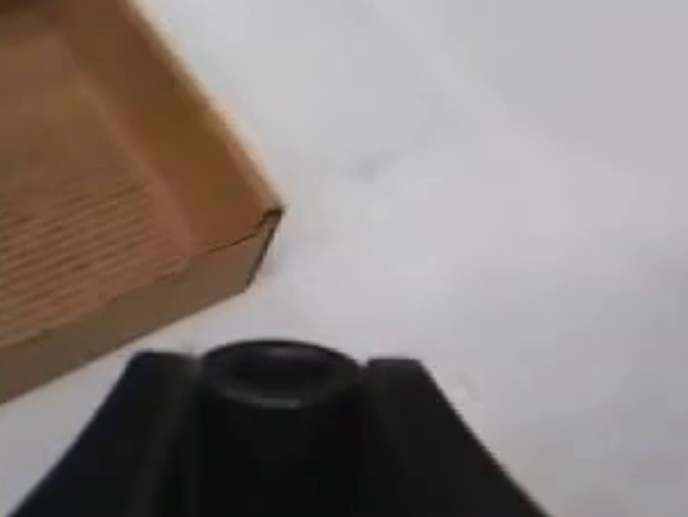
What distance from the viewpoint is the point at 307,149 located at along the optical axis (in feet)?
1.40

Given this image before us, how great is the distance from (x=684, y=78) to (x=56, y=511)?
18.51 inches

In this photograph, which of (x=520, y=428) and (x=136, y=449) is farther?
(x=520, y=428)

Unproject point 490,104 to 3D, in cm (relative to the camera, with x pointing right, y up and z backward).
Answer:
(6.1, 6.4, -46.9)

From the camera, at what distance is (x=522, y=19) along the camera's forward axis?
0.51 meters

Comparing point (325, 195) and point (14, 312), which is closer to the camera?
point (14, 312)

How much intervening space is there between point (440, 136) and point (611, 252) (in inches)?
3.09

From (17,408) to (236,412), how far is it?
24.6 cm

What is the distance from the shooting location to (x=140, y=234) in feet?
1.26

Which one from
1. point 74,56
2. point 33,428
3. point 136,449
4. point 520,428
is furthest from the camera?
point 74,56

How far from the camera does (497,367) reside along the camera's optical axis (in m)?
0.39

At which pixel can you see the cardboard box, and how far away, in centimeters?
(24, 367), 32.8 centimeters

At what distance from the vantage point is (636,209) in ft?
1.49

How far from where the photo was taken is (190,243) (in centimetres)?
38.6

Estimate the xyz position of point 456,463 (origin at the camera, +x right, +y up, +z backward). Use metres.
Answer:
(0.009, -0.017, -0.096)

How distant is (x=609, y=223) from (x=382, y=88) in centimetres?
10.3

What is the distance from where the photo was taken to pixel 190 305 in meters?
0.37

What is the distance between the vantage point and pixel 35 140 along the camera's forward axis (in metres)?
0.40
